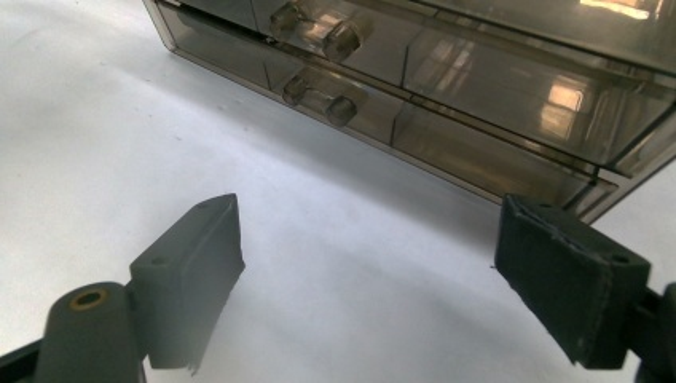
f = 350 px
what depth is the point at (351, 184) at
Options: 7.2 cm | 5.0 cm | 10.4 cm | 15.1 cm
15.1 cm
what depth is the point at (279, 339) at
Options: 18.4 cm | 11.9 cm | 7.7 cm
11.9 cm
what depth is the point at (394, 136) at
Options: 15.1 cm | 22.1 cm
15.1 cm
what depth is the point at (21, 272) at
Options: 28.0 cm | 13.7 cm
13.7 cm
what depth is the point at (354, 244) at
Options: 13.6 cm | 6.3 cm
13.6 cm
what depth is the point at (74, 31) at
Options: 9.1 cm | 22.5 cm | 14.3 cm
22.5 cm
